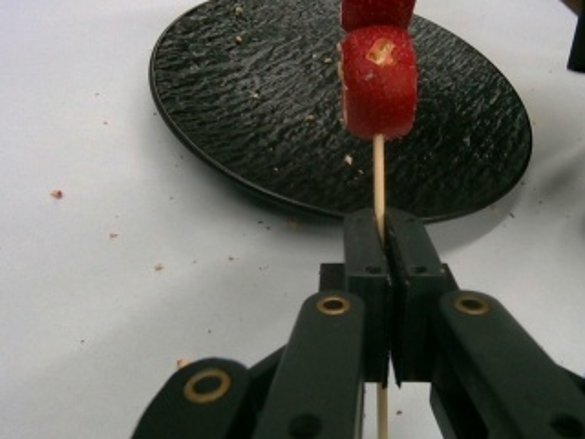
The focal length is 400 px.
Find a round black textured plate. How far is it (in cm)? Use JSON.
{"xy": [245, 85], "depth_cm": 21.5}
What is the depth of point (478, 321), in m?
0.067
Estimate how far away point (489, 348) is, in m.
0.060
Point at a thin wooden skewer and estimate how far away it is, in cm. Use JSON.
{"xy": [379, 209], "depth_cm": 10.7}
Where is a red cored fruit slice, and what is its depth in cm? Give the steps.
Location: (377, 68)
Endpoints: (378, 26), (378, 132)
Span in the image = 132 - 26 = 106 px
True span ≈ 2.5 cm
Depth = focal length · true span / span in the image = 400 · 2.5 / 106 = 9.4 cm
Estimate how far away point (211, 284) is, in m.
0.152
